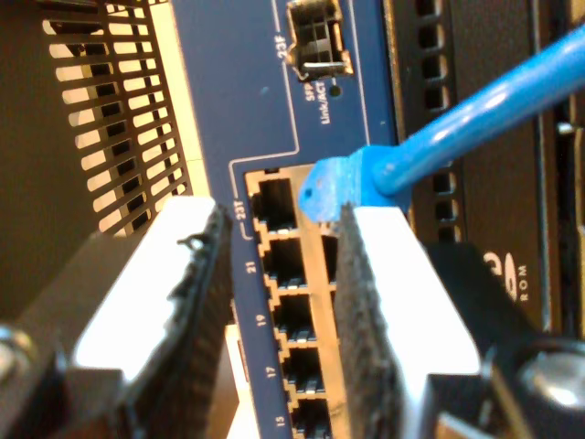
Is the spot at pixel x=379, y=240 nearer the camera than the ports seen at x=279, y=261, or is it the reverse? Format: JSON
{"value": "spot at pixel x=379, y=240"}
What distance separates the spot at pixel x=112, y=213 from the camera? (Unit: mm) Format: JSON
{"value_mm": 400}
What's the z-distance of the spot at pixel x=503, y=159 from the camera? (Unit: mm) Format: JSON
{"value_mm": 109}
For this image, determine the depth of the spot at pixel x=183, y=123. (Unit: mm) Format: JSON
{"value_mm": 558}
I'd like to know the distance between the spot at pixel x=379, y=240 and the ports seen at x=279, y=261. (Unit: mm) Format: JSON
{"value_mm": 50}
